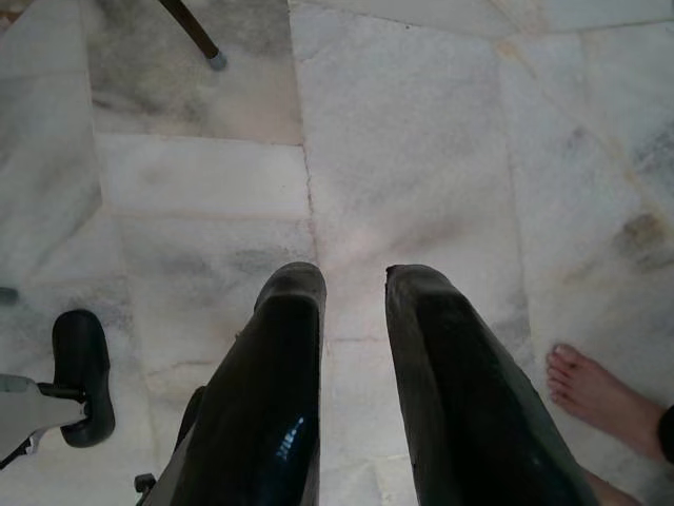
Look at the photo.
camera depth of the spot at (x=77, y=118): 645 mm
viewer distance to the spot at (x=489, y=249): 676 mm
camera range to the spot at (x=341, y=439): 653 mm
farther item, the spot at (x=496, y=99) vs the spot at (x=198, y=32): the spot at (x=496, y=99)
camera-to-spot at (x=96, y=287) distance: 636 mm
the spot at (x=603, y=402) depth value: 631 mm
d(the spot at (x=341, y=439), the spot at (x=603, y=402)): 396 mm
